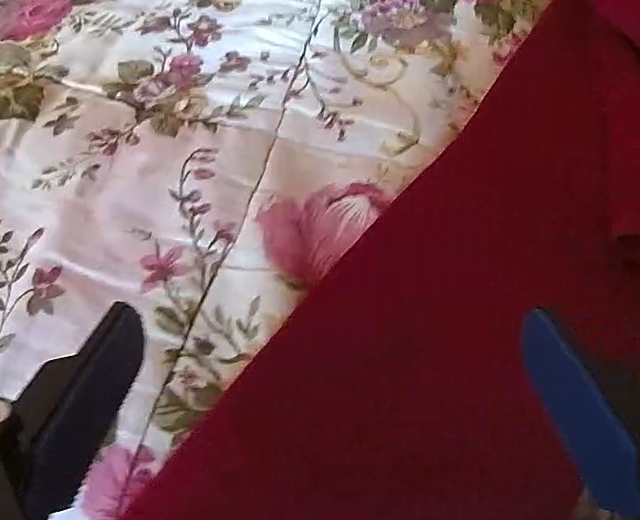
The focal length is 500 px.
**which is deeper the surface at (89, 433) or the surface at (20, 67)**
The surface at (20, 67)

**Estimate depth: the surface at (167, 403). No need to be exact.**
Approx. 15 cm

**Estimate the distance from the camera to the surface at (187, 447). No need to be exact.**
Approx. 13 cm

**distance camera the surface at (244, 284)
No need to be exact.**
Approx. 17 cm

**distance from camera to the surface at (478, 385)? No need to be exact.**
Approx. 15 cm

